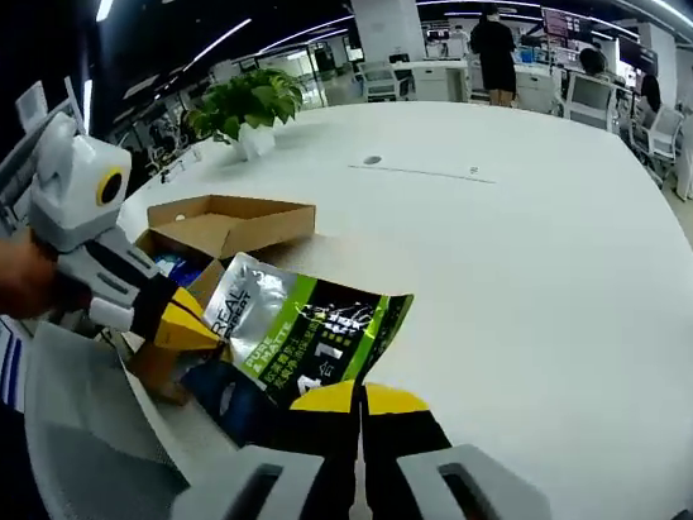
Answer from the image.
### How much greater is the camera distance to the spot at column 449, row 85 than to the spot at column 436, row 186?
203.3 centimetres

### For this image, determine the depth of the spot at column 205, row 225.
40.8 centimetres

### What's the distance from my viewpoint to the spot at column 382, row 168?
50.3 centimetres

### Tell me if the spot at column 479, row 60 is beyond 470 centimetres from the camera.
no

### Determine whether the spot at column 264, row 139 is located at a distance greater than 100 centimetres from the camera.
no

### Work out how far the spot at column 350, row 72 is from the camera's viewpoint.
459.4 centimetres

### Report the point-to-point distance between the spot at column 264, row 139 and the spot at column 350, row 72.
521.7 centimetres

